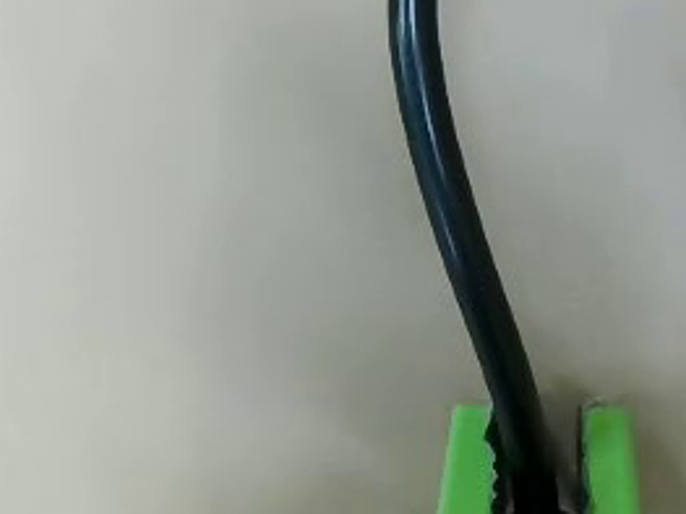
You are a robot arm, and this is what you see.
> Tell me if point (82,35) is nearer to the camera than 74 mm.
No.
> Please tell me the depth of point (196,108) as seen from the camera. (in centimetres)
16.3 cm.
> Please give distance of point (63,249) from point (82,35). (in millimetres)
39 mm.
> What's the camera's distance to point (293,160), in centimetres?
16.1 cm.
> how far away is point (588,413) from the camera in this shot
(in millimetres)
138 mm.
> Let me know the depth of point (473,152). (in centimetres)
15.5 cm.
